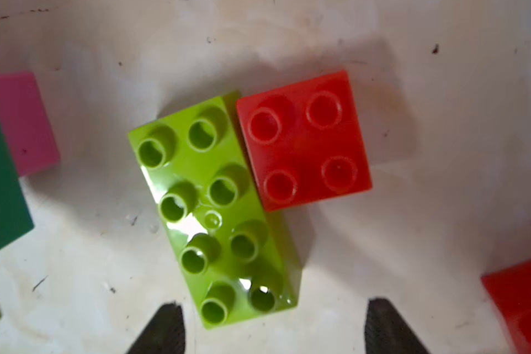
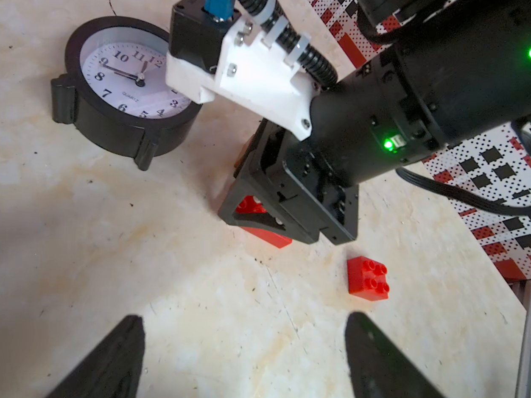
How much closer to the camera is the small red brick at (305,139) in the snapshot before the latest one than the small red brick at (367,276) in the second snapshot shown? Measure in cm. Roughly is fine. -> 17 cm
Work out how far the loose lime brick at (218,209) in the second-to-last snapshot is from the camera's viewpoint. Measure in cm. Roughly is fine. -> roughly 11 cm
